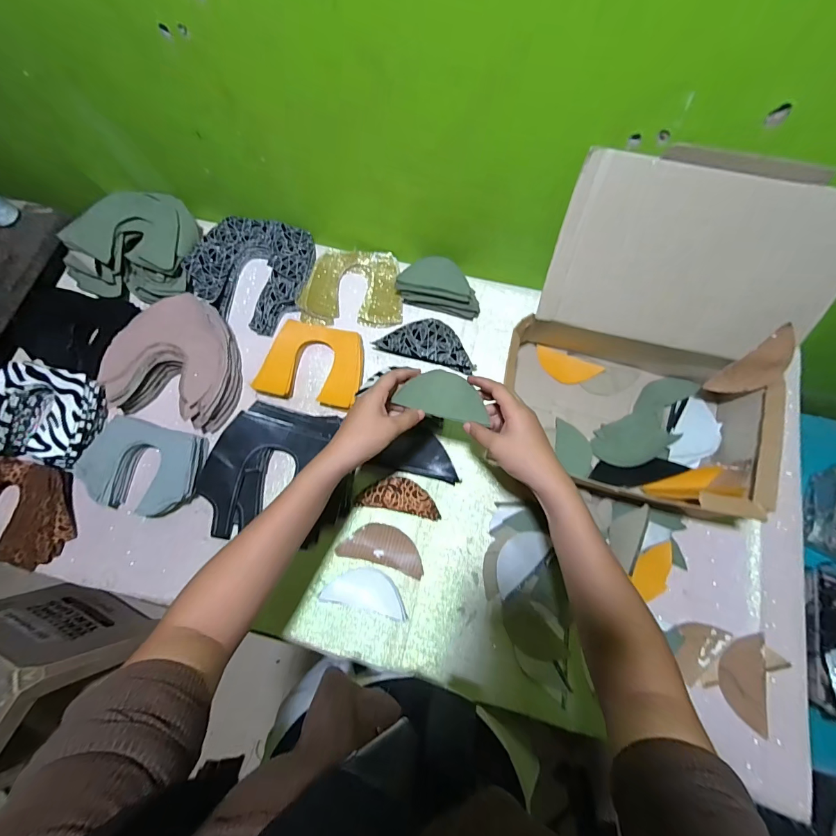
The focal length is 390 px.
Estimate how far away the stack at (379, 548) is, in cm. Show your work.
Endpoints: (335, 548), (423, 574)
True span ≈ 12.6 cm
Apparent span = √((423 − 335)² + (574 − 548)²) = 92 px
Distance = focal length × true span ÷ apparent span = 390 × 12.6 ÷ 92 = 53.4 cm
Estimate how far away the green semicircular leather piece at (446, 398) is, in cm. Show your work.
Endpoints: (392, 394), (489, 416)
True span ≈ 11.3 cm
Apparent span = √((489 − 392)² + (416 − 394)²) = 99 px
Distance = focal length × true span ÷ apparent span = 390 × 11.3 ÷ 99 = 44.5 cm
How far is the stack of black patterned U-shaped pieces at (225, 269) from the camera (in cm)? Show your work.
Endpoints: (188, 256), (296, 309)
True span ≈ 19.9 cm
Apparent span = √((296 − 188)² + (309 − 256)²) = 120 px
Distance = focal length × true span ÷ apparent span = 390 × 19.9 ÷ 120 = 64.7 cm
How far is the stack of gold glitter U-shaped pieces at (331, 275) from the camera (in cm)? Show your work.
Endpoints: (298, 299), (401, 299)
True span ≈ 17.2 cm
Apparent span = 401 − 298 = 103 px
Distance = focal length × true span ÷ apparent span = 390 × 17.2 ÷ 103 = 65.1 cm
